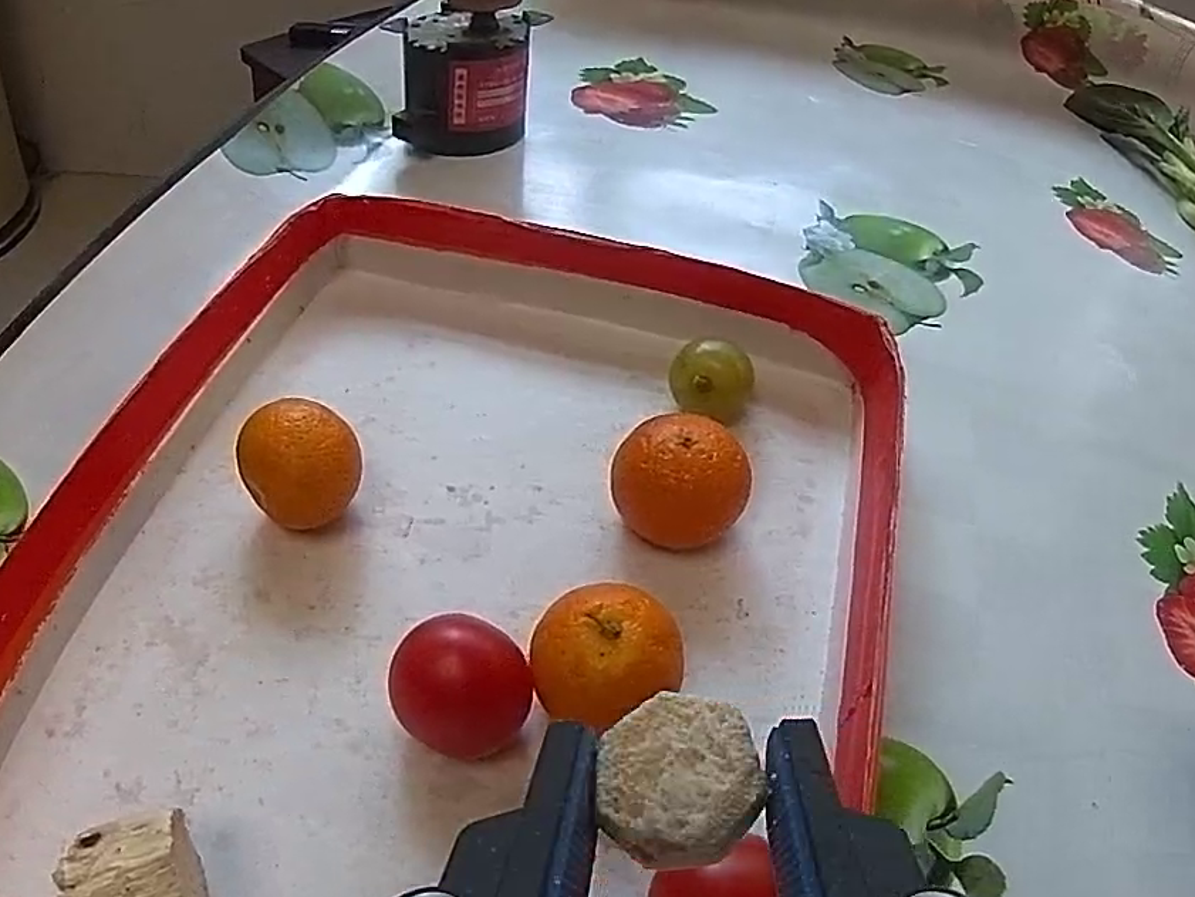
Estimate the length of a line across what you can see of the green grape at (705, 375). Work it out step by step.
True size ≈ 2.6 cm
Opposite edges: (671, 365), (754, 391)
Apparent size = √((754 − 671)² + (391 − 365)²) = 87 px
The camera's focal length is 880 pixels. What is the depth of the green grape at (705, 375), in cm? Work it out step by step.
Distance = focal length × true size ÷ apparent size = 880 × 2.6 ÷ 87 = 26.3 cm
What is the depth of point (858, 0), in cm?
54.6
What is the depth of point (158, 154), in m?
1.588
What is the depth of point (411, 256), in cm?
29.0
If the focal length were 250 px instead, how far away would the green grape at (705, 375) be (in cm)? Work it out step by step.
Distance = focal length × true size ÷ apparent size = 250 × 2.6 ÷ 87 = 7.5 cm
